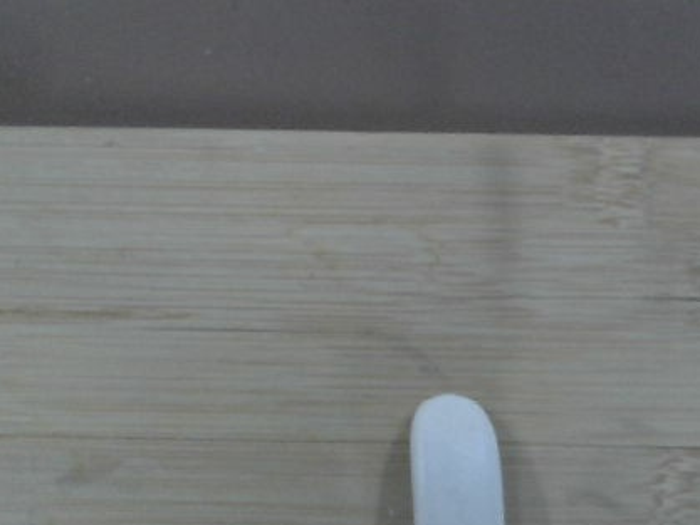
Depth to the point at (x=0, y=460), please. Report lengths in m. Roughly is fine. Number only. 0.17
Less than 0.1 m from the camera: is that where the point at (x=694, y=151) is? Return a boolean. false
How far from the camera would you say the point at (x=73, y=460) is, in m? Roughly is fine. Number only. 0.16
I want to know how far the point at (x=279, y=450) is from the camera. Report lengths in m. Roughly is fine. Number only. 0.16
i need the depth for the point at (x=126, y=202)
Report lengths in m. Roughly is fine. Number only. 0.16
